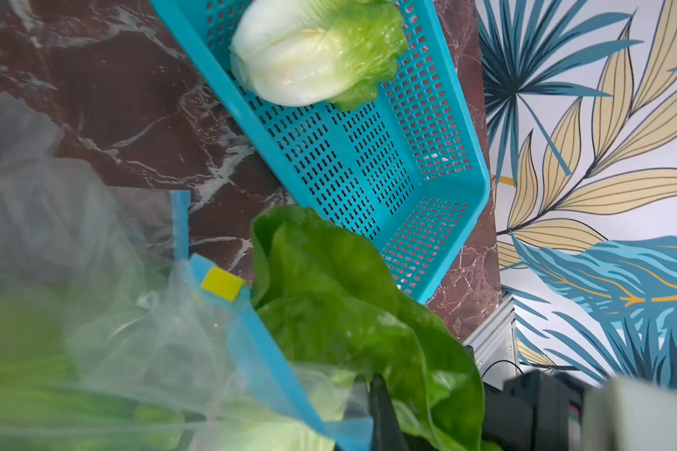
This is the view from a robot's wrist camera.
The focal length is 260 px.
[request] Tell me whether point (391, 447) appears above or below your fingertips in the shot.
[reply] Below
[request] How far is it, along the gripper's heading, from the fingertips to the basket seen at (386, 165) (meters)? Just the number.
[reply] 0.347
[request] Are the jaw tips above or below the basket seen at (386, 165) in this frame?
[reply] Below
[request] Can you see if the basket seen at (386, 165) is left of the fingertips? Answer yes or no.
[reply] No
